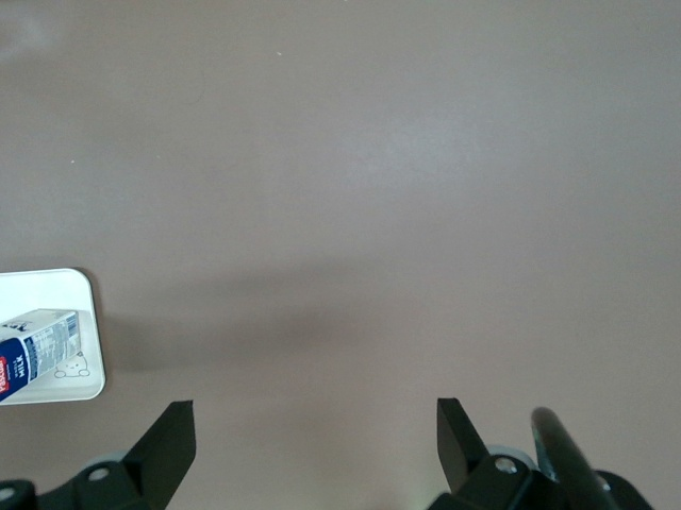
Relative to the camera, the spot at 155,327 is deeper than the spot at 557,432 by 21.3 inches.
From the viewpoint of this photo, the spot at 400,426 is 26.4 inches away.
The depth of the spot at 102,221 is 25.2 inches.
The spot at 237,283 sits 25.5 inches from the camera.
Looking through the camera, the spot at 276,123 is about 24.1 inches away.
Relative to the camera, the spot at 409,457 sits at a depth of 26.7 inches.
